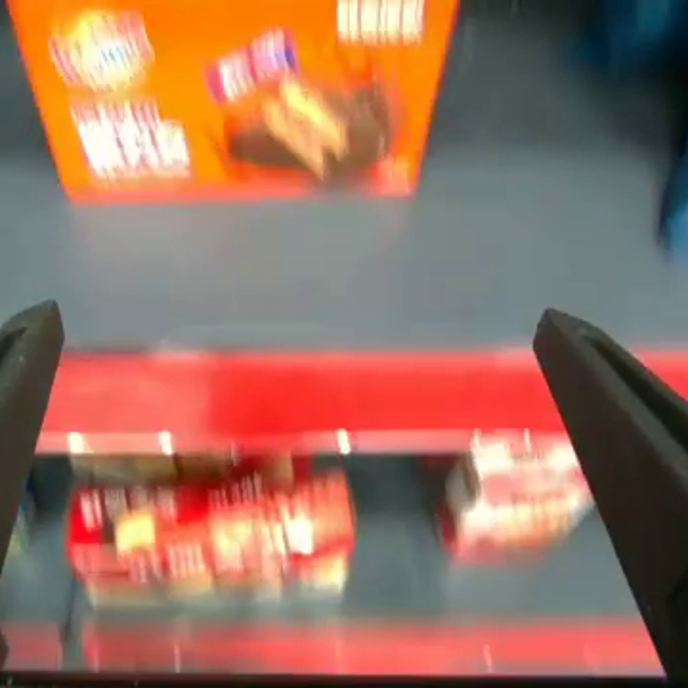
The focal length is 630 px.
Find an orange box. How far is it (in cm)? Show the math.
Location: (213, 98)
Edge pixels: (37, 100), (434, 100)
Apparent size = 434 - 37 = 397 px
True size ≈ 17.3 cm
Depth = focal length · true size / apparent size = 630 · 17.3 / 397 = 27.5 cm
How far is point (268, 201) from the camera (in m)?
0.30
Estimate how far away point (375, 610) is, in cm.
55.8
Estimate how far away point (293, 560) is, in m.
0.52
